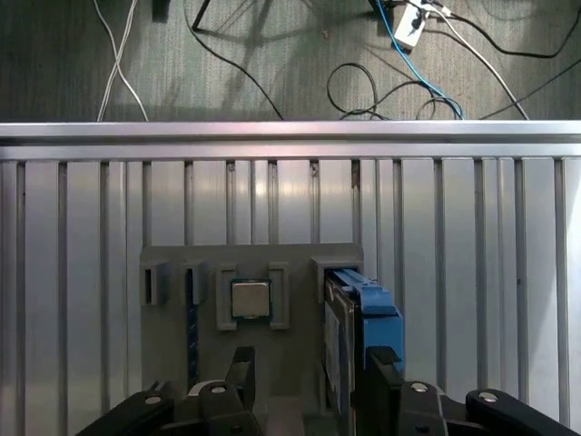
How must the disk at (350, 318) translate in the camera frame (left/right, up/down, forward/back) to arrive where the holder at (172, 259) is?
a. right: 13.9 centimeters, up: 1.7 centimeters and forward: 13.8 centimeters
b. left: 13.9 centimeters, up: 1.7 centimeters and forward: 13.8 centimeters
b

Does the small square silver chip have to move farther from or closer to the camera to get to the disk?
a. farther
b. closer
b

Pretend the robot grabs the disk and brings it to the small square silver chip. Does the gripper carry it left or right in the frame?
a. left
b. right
a

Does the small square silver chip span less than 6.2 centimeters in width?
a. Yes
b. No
a

